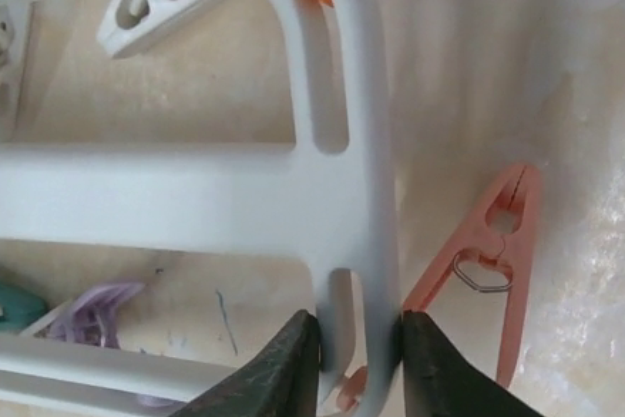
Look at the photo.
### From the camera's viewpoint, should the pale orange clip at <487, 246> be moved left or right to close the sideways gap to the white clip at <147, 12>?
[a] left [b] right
a

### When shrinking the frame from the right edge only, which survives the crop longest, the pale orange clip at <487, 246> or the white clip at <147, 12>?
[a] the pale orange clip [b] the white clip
b

